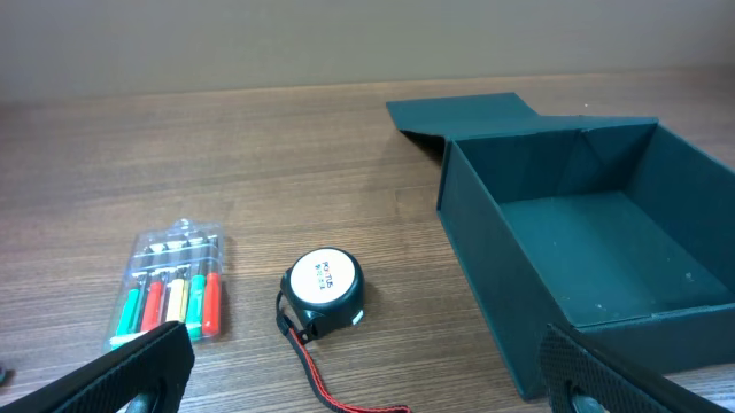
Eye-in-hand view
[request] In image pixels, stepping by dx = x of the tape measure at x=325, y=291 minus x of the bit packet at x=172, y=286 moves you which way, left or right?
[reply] Right
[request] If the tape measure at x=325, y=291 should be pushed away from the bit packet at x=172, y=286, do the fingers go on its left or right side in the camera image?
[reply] Left
